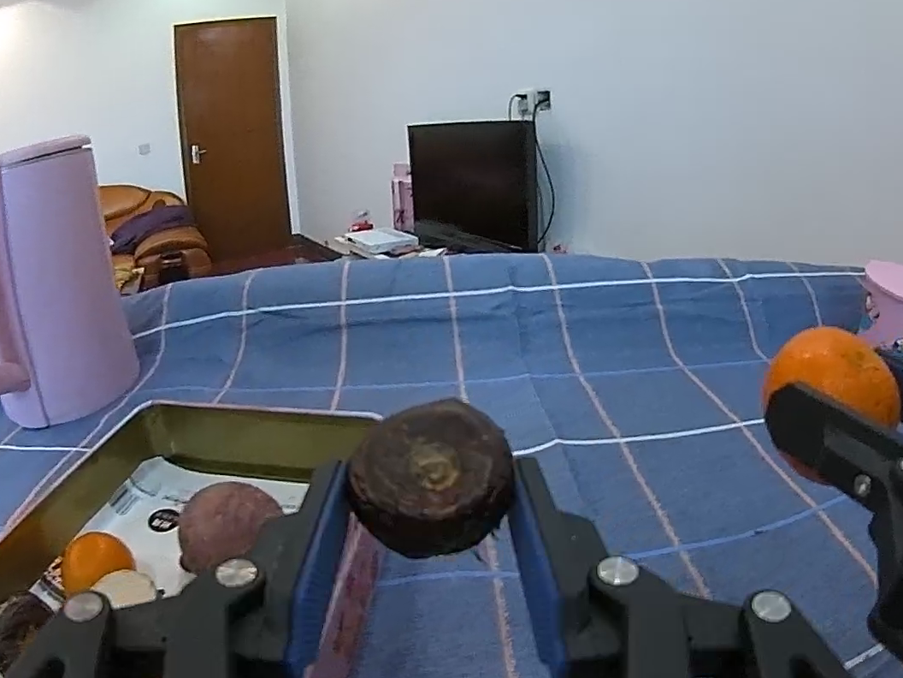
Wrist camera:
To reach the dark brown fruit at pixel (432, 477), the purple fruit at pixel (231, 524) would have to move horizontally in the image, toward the right.
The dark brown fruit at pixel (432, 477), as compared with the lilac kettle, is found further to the right in the image.
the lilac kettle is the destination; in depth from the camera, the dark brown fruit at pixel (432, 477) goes farther
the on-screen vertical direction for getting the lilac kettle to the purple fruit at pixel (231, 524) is down
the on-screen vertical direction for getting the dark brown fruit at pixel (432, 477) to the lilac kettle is up
